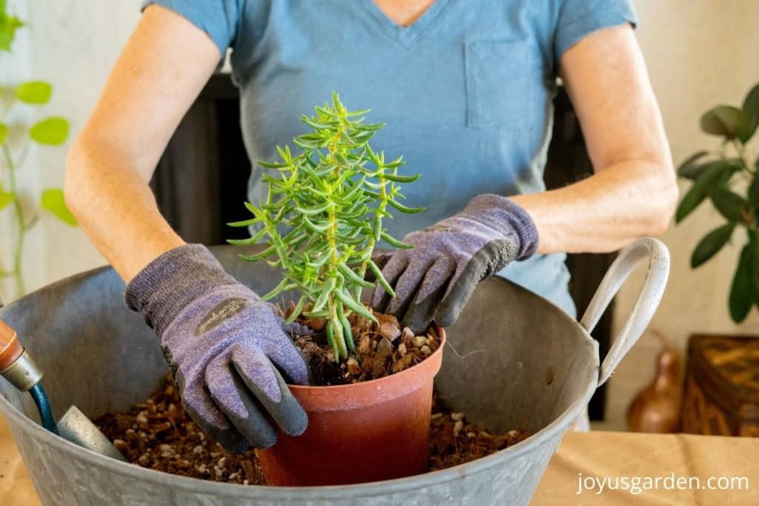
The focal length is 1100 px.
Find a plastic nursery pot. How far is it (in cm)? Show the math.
Pixel: (359, 430)
Edge pixels: (264, 475), (432, 392)
Size in pixels = √((432 − 264)² + (475 − 392)²) = 187 px
True size ≈ 15.1 cm
Distance = focal length × true size ÷ size in pixels = 1100 × 15.1 ÷ 187 = 88.8 cm
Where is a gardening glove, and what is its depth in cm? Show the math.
Pixel: (221, 347)
Edge pixels: (161, 255), (275, 440)
Size in pixels = √((275 − 161)² + (440 − 255)²) = 217 px
True size ≈ 17.3 cm
Distance = focal length × true size ÷ size in pixels = 1100 × 17.3 ÷ 217 = 87.7 cm
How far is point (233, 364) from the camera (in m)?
0.864
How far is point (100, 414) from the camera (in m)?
1.103
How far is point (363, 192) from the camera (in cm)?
87.9
